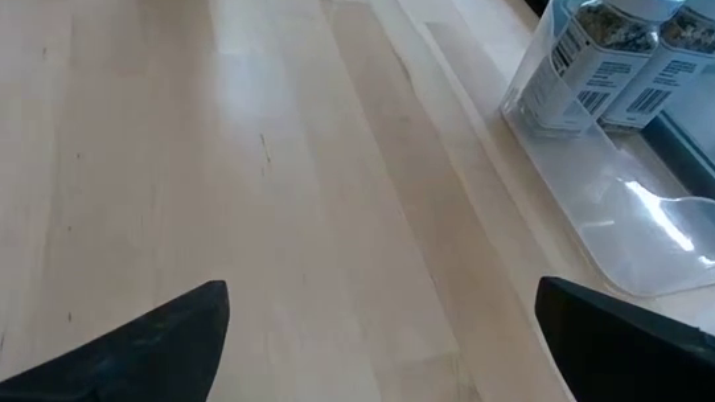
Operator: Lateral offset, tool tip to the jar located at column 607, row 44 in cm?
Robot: right by 15.2 centimeters
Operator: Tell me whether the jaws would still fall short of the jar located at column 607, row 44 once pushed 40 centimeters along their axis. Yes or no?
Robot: no
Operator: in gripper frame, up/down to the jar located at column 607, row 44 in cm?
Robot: up by 7.2 centimeters
